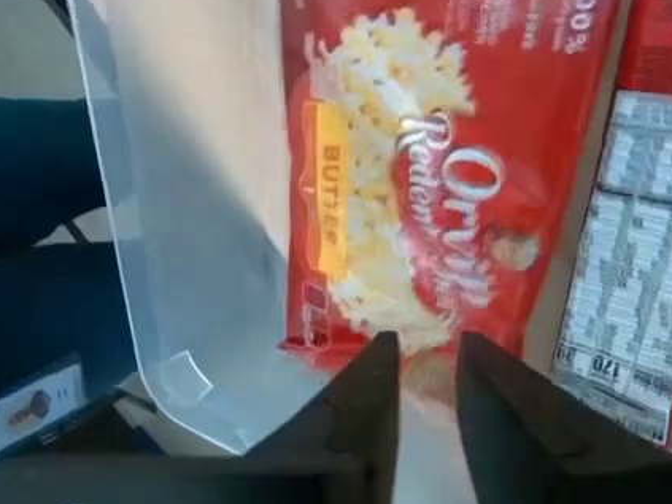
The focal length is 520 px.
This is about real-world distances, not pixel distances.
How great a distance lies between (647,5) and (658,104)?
0.074ft

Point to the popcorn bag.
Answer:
(410, 350)

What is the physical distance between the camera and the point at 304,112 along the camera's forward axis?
17.4cm

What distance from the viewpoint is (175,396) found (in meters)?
0.196

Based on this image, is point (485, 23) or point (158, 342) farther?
point (158, 342)

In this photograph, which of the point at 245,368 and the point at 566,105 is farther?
the point at 245,368

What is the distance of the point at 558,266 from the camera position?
14.7 centimetres

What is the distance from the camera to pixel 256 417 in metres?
0.195

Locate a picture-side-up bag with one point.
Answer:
(420, 201)

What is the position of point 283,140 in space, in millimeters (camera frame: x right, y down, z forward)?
(-19, -42, 197)

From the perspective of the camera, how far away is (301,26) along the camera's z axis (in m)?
0.163

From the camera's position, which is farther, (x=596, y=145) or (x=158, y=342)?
(x=158, y=342)

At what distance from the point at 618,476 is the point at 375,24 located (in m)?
0.136

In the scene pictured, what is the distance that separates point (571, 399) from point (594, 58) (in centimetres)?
9.4

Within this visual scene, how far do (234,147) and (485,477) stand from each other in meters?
0.162

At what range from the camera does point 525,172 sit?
0.462 feet

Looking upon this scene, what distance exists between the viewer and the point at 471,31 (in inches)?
5.38

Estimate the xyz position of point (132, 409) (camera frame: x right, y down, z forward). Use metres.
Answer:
(-0.784, 0.611, 2.035)

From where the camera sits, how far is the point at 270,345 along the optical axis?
223mm
